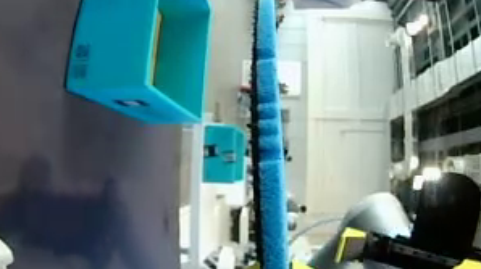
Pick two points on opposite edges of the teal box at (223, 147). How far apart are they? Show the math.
Physical size ≈ 28.9 cm
Opposite edges: (223, 124), (223, 182)
Size in pixels = 182 − 124 = 58 px
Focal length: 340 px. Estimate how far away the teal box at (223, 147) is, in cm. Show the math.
Distance = focal length × physical size / size in pixels = 340 × 28.9 / 58 = 169.4 cm
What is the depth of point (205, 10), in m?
0.806
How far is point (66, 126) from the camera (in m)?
0.444
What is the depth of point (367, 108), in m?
7.437
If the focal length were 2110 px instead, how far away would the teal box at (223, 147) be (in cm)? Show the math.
Distance = focal length × physical size / size in pixels = 2110 × 28.9 / 58 = 1051.4 cm
